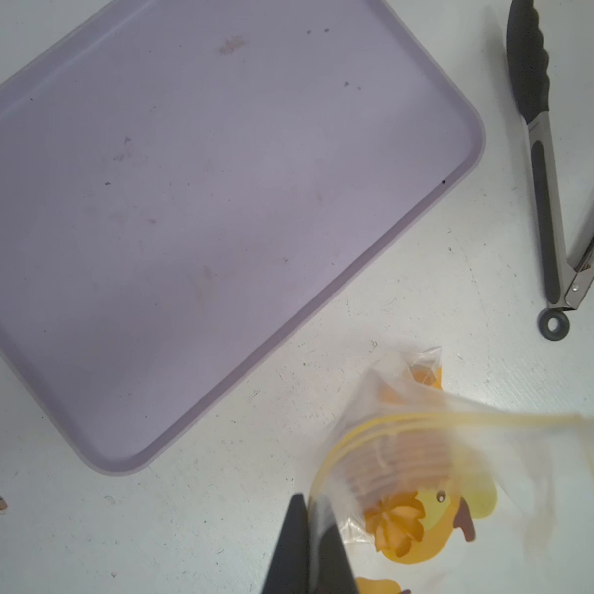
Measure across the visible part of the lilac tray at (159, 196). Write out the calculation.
Actual size: about 29.4 cm
Edge pixels: (75, 30), (306, 319)
Size in the image = sqrt((306 - 75)^2 + (319 - 30)^2) = 370 px
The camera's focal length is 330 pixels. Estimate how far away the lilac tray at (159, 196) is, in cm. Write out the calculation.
Distance from the camera = focal length * actual size / size in the image = 330 * 29.4 / 370 = 26.2 cm
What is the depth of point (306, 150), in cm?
27.3
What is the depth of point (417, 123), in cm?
27.8
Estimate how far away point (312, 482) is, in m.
0.250
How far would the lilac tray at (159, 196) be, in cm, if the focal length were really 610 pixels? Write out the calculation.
Distance from the camera = focal length * actual size / size in the image = 610 * 29.4 / 370 = 48.5 cm
